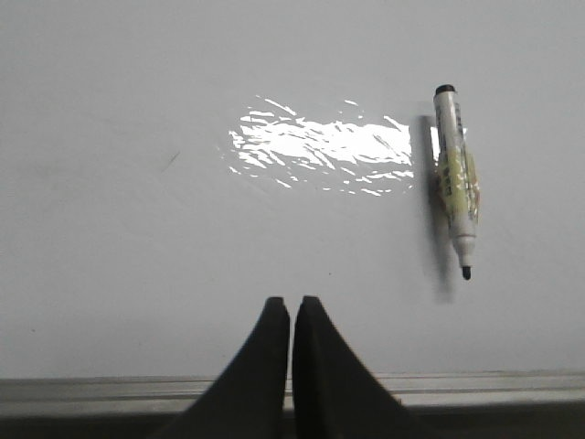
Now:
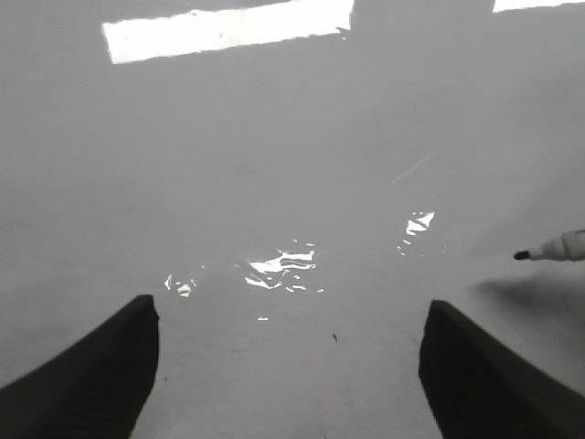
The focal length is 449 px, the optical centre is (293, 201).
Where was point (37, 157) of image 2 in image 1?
[272, 50]
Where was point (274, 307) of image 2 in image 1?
[404, 178]
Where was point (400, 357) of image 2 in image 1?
[500, 245]
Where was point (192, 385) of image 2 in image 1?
[339, 209]
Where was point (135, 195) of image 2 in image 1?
[323, 84]
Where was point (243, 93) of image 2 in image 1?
[401, 44]
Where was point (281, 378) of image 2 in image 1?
[402, 226]
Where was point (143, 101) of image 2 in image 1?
[338, 35]
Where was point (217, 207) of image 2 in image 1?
[373, 104]
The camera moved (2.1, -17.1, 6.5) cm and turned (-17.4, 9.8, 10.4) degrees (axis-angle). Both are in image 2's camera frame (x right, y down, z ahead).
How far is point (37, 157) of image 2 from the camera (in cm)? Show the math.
Same point in image 1: (272, 50)
Lens distortion: small
Without the rotation = (272, 50) rotated by (17.4, -9.8, -10.4) degrees = (136, -117)
Parallax in y = -117 - 157 = -274 px
Pixels from centre = -117 - 201 = -318 px
Depth = (focal length · move down - pixels from centre · move ahead) / parallax = (449 · (-17.1) - (-318) · 6.5) / (-274) = (-7677.9 - (-2067)) / (-274) = -5610.9 / (-274) = 20.5 cm
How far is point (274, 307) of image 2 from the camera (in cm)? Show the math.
Same point in image 1: (404, 178)
Lens distortion: small
Without the rotation = (404, 178) rotated by (17.4, -9.8, -10.4) degrees = (311, 24)
Parallax in y = 24 - 307 = -283 px
Pixels from centre = 24 - 201 = -177 px
Depth = (focal length · move down - pixels from centre · move ahead) / parallax = (449 · (-17.1) - (-177) · 6.5) / (-283) = (-7677.9 - (-1150.5)) / (-283) = -6527.4 / (-283) = 23.1 cm
